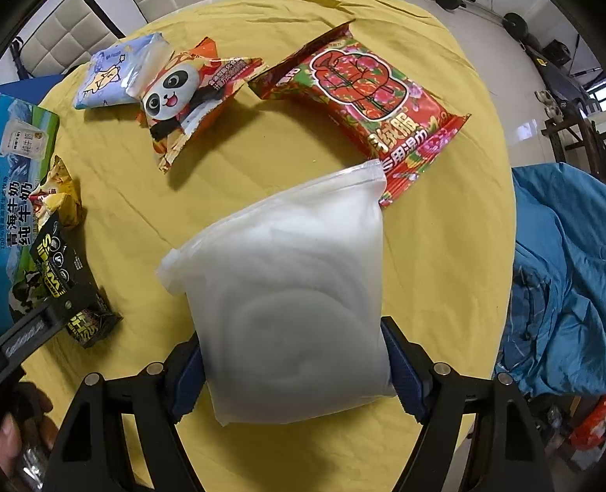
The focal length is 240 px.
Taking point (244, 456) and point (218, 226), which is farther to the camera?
point (244, 456)

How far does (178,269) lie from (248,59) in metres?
0.12

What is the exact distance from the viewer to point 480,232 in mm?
119

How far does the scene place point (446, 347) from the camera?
4.64 inches

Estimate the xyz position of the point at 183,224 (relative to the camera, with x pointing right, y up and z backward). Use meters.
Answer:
(-0.062, 0.012, -0.115)

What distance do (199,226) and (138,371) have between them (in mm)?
103

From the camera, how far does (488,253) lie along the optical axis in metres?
0.12

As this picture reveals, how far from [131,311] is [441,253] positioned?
7.09 inches

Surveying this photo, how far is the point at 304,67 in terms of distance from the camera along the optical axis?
0.11 m

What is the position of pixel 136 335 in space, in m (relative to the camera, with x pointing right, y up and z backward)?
(-0.098, -0.052, -0.111)

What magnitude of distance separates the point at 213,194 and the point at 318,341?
87 millimetres

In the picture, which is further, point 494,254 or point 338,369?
point 494,254

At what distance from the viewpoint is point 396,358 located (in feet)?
0.28

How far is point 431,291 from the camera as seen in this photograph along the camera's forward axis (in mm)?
119

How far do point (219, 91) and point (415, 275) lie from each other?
0.480 feet

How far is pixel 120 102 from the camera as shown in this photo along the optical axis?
0.11 m

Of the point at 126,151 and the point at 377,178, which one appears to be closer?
the point at 377,178

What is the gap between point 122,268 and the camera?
11.1cm

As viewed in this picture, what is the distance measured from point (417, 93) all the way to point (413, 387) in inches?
5.71

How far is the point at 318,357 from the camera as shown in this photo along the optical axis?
86mm

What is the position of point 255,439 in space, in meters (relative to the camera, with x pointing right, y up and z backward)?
(-0.029, -0.122, -0.114)
